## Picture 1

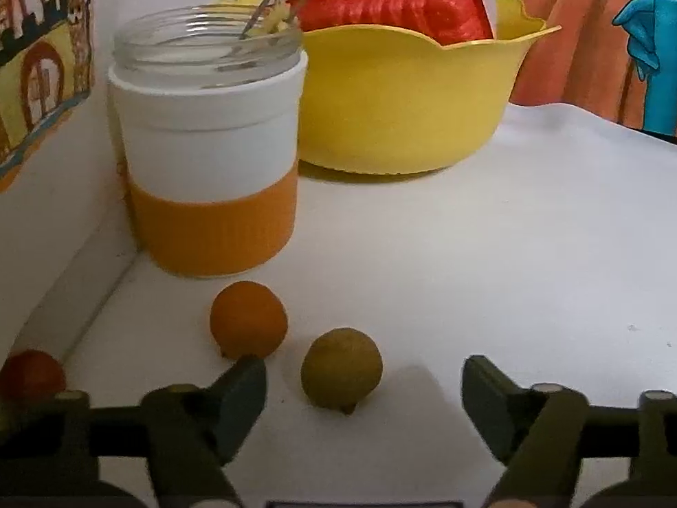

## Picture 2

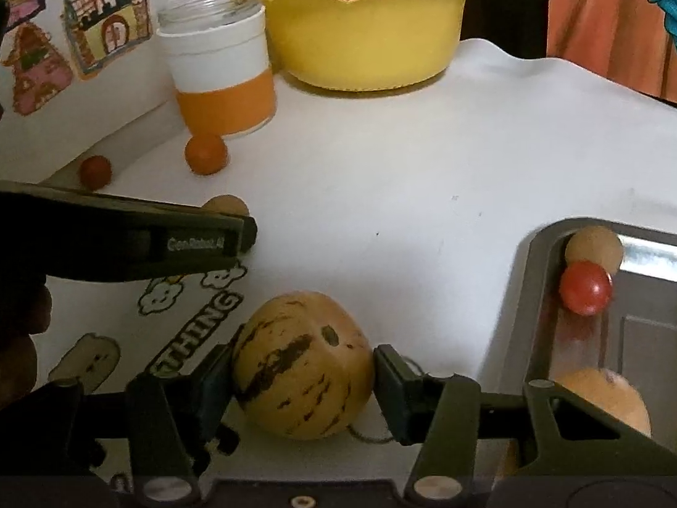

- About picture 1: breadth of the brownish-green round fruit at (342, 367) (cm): 3.0
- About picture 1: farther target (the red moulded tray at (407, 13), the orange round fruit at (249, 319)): red moulded tray
